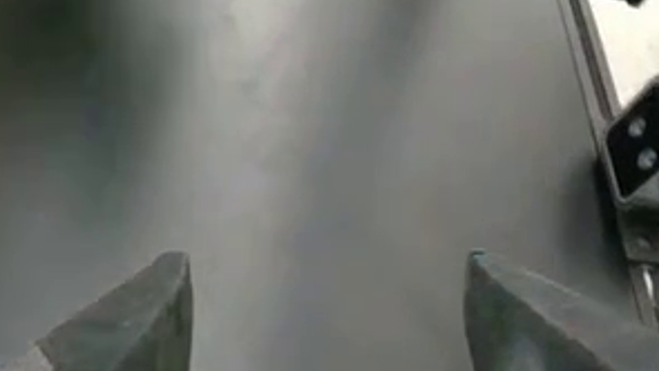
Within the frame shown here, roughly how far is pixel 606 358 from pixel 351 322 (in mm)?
202

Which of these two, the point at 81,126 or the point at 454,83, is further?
the point at 454,83

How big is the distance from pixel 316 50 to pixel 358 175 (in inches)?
2.98

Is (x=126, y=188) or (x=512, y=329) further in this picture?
(x=126, y=188)

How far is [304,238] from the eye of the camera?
0.289 metres

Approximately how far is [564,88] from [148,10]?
0.214m

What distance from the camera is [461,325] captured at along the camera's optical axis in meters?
0.284

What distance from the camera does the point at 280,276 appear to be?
277 mm

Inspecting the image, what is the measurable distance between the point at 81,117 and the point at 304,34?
0.394 feet

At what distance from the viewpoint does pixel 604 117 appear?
374mm

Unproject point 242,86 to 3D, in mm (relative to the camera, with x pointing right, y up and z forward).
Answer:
(-41, 46, 329)

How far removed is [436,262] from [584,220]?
0.257 feet

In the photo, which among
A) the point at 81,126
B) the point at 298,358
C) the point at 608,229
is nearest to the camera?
the point at 298,358

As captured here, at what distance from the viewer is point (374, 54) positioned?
1.189 ft

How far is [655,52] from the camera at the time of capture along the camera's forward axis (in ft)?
6.101

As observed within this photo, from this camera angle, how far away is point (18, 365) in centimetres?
6.8

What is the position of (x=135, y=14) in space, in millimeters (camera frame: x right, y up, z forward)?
(-94, 82, 339)

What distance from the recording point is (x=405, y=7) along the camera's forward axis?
0.390 metres

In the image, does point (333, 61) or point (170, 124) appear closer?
point (170, 124)

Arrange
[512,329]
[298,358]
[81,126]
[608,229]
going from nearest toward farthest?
[512,329] → [298,358] → [81,126] → [608,229]

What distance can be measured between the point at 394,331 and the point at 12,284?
14.0 centimetres

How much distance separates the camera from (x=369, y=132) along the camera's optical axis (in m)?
0.331

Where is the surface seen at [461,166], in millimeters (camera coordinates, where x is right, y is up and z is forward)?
(58, 9, 333)
